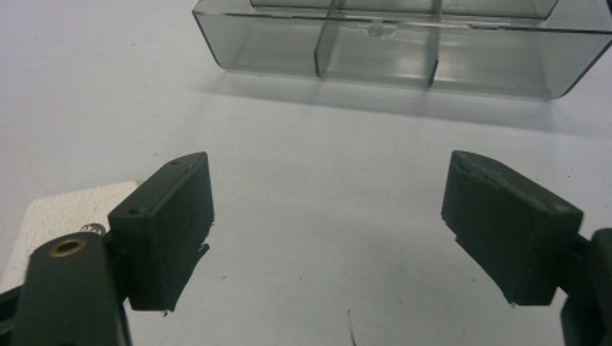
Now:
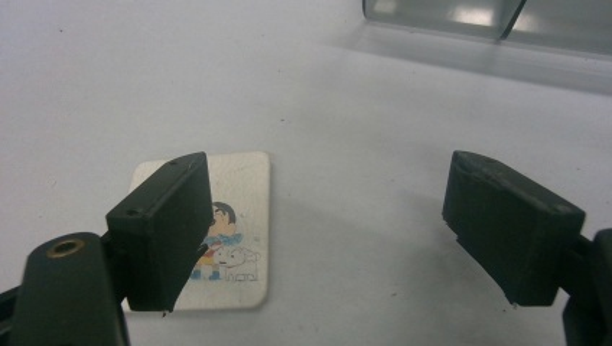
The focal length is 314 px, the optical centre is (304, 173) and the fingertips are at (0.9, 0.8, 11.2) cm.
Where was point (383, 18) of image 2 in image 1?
[239, 67]
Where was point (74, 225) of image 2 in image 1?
out of view
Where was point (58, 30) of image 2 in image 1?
out of view
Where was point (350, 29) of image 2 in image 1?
[215, 77]
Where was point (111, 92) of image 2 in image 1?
[16, 144]
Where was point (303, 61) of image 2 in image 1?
[176, 105]
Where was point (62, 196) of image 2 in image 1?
out of view
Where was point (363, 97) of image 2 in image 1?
[218, 130]
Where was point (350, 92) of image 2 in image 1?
[209, 127]
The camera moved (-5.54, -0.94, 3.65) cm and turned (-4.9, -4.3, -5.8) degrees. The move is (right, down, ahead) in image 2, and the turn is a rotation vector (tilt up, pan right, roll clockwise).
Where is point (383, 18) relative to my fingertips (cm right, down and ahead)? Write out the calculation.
Same point in image 1: (239, 67)
Lens distortion: small
Corrected for the turn = (239, 67) rotated by (4.9, 4.3, 5.8) degrees = (274, 33)
Disparity in x = 274 - 383 = -109 px
Pixels from centre = 274 - 304 = -30 px
Depth = (focal length * move right - pixels from centre * move ahead) / disparity = (314 * (-5.54) - (-30) * 3.65) / (-109) = (-1739.56 - (-109.5)) / (-109) = -1630.06 / (-109) = 15.0 cm
Right of the camera = (x - centre x) * depth / focal length = (383 - 304) * 15.0 / 314 = 3.8 cm
Down from the camera = (y - centre y) * depth / focal length = (18 - 173) * 15.0 / 314 = -7.4 cm
From the fingertips = (right, down, depth) - fingertips = (3.8, -7.4, 15.0) - (0.9, 0.8, 11.2) = (2.9, -8.2, 3.8) cm
Would closing now pinch that exact spot? no
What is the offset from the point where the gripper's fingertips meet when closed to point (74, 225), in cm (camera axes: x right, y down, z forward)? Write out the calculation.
Same point in image 1: out of view, so can't triangulate
Depth by eye ~ 12.4 cm
Right of the camera = (x - centre x) * depth / focal length = (74 - 304) * 12.4 / 314 = -9.1 cm
Down from the camera = (y - centre y) * depth / focal length = (225 - 173) * 12.4 / 314 = 2.1 cm
From the fingertips = (right, down, depth) - fingertips = (-9.1, 2.1, 12.4) - (0.9, 0.8, 11.2) = (-10.0, 1.3, 1.2) cm
Would closing now pinch that exact spot? no
